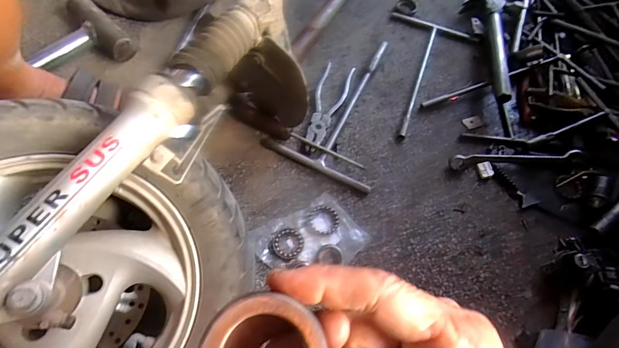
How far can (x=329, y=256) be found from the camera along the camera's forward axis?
1.638ft

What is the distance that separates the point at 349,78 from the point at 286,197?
0.26 m

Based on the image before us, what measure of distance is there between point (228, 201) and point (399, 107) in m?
0.36

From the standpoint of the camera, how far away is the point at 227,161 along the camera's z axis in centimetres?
55.1

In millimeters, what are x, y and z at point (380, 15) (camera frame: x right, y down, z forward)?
(142, -320, 710)

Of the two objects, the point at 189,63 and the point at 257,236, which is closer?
the point at 189,63

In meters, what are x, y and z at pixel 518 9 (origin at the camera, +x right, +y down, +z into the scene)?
(0.410, -0.323, 0.691)

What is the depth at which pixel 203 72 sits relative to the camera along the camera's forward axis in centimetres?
37.0

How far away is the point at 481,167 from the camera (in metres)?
0.57

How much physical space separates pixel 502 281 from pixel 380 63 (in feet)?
1.36

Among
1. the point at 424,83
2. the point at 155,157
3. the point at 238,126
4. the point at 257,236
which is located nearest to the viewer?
the point at 155,157

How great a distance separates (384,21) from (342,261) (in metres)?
0.49

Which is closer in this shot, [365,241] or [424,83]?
[365,241]

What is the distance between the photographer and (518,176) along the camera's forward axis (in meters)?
0.57

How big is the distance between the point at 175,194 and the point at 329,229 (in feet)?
0.73

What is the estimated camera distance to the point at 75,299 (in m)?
0.33

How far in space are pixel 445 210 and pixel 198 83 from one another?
0.40 meters

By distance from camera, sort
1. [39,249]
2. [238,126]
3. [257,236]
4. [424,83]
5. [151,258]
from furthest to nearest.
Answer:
[424,83] → [238,126] → [257,236] → [151,258] → [39,249]

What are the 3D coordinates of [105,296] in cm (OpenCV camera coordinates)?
(-21.0, 12.5, 36.2)

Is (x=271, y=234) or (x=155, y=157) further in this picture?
(x=271, y=234)

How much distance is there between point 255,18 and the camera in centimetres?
41.0

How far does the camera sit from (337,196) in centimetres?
54.1

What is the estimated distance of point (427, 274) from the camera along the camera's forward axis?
0.50 metres
